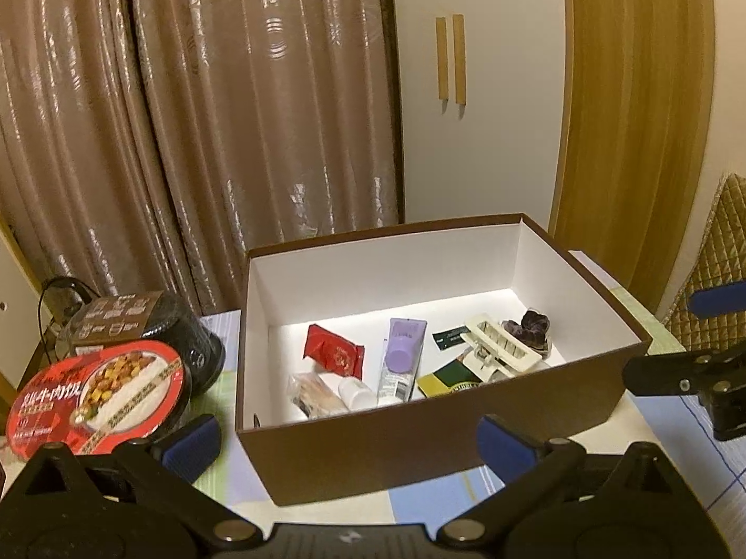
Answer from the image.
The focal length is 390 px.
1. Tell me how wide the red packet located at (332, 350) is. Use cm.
Probably around 4.1 cm.
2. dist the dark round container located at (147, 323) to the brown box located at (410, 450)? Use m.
About 0.290 m.
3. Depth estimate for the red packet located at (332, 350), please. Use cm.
Estimated at 41.1 cm.
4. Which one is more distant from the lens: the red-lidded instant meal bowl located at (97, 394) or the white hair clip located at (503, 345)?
The white hair clip, by depth.
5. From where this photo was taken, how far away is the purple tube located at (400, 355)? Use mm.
Somewhere near 386 mm.
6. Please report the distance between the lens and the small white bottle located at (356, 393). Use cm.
35.2 cm, roughly.
